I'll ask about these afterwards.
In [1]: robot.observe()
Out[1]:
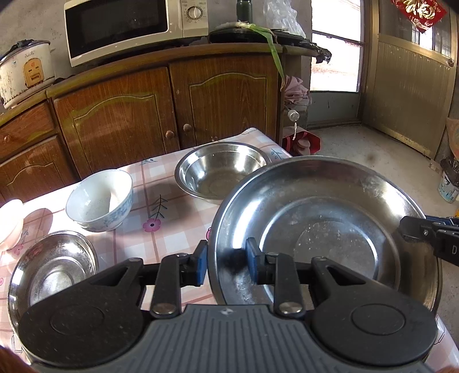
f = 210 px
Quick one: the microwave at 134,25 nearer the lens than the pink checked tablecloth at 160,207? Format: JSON {"answer": false}
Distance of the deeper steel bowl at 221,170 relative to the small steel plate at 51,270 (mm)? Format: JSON {"answer_mm": 371}
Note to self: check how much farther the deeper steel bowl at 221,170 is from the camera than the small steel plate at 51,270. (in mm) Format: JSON {"answer_mm": 165}
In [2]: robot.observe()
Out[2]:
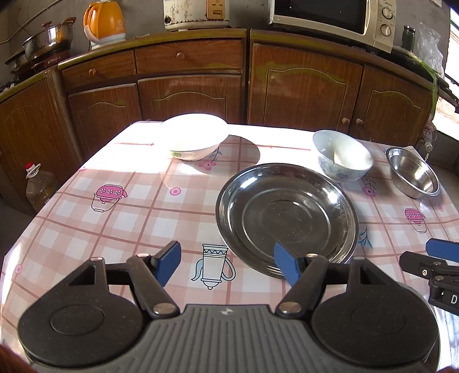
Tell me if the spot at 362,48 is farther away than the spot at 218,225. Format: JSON {"answer": true}
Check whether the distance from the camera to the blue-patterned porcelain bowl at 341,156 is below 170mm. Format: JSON {"answer": false}
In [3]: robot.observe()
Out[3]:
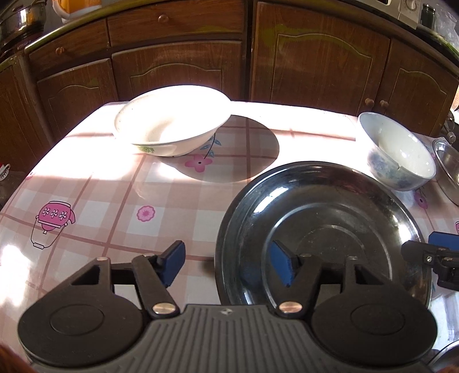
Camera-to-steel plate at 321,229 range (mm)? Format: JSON {"answer_mm": 192}
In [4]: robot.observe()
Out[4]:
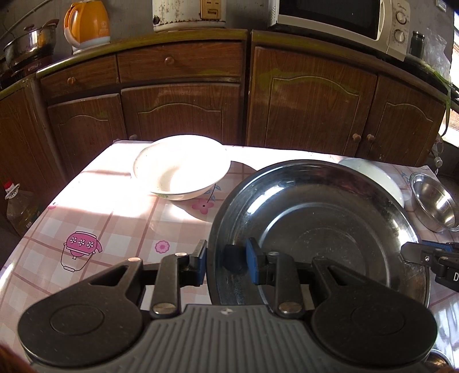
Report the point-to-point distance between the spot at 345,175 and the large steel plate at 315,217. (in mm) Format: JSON {"answer_mm": 54}
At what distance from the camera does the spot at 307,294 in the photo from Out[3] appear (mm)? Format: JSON {"answer_mm": 66}
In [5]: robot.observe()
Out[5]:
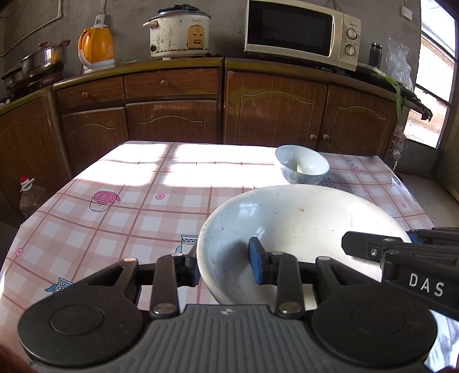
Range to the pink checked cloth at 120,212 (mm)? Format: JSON {"answer_mm": 376}
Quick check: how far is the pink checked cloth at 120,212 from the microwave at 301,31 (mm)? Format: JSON {"answer_mm": 829}
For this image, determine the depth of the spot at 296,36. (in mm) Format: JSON {"answer_mm": 600}
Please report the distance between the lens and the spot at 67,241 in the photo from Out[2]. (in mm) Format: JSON {"answer_mm": 262}
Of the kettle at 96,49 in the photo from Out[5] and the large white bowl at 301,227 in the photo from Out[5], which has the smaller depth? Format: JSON {"answer": "large white bowl"}
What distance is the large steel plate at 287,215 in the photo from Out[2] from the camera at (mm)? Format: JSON {"answer_mm": 319}
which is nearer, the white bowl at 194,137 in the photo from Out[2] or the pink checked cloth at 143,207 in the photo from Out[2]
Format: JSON {"answer": "pink checked cloth"}
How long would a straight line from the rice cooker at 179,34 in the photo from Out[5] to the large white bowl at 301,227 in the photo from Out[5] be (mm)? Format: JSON {"answer_mm": 861}
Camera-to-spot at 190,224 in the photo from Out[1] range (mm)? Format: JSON {"answer_mm": 336}
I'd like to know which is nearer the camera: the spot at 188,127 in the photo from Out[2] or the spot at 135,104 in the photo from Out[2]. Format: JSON {"answer": "spot at 188,127 in the photo from Out[2]"}
